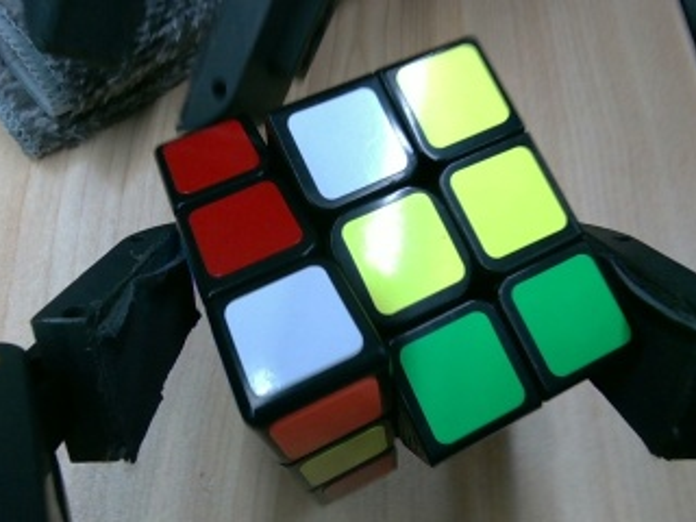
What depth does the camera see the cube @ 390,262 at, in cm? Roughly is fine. 6 cm.
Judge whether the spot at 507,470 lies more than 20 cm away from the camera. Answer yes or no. No.
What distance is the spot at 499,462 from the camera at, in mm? 115 mm.
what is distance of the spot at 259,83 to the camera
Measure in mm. 89 mm.
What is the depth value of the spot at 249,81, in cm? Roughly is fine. 9 cm.
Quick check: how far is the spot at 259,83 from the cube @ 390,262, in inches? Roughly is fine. 2 in.
